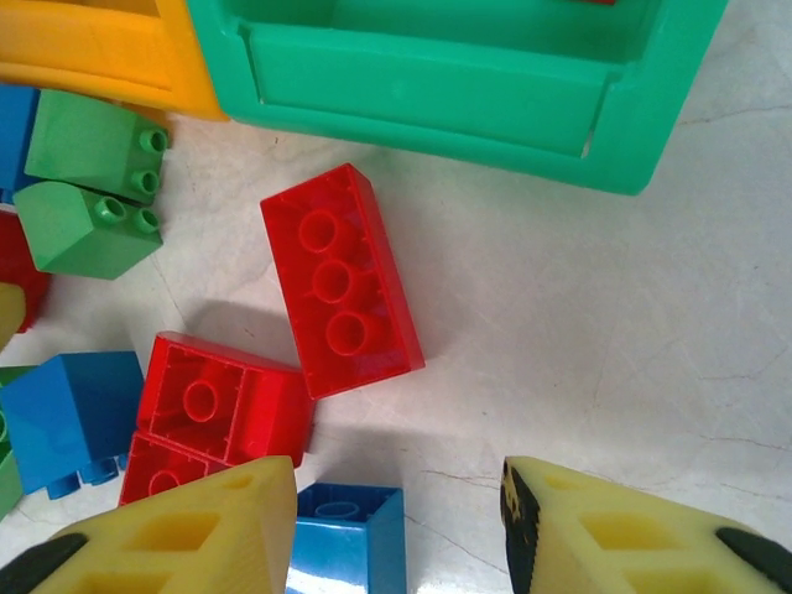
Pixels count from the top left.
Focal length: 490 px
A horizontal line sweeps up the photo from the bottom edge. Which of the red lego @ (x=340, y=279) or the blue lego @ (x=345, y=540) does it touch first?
the blue lego
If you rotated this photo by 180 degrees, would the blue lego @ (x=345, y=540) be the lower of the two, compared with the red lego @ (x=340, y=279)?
no
